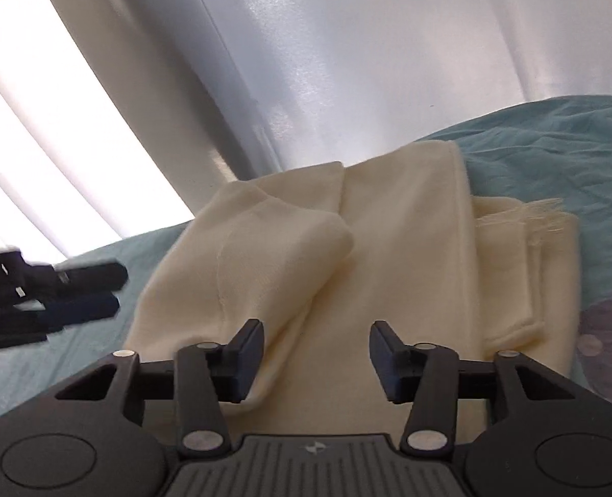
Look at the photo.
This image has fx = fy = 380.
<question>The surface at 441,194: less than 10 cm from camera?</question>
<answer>nope</answer>
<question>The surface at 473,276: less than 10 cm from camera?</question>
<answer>nope</answer>
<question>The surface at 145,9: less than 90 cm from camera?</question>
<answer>yep</answer>
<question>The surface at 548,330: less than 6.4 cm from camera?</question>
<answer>nope</answer>
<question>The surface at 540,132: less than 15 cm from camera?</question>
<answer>nope</answer>
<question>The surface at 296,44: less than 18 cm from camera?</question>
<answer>nope</answer>
